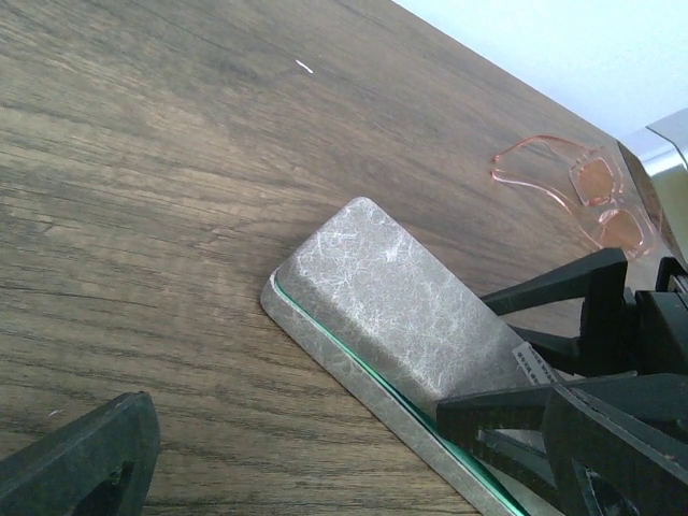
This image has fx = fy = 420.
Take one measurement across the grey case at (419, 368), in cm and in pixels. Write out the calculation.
Actual span ≈ 7.3 cm
Edge pixels: (376, 415), (482, 302)
Span in pixels = √((482 - 376)² + (415 - 302)²) = 155 px
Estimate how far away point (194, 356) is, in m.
0.156
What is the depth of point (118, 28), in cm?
23.1
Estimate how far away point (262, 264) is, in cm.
19.4
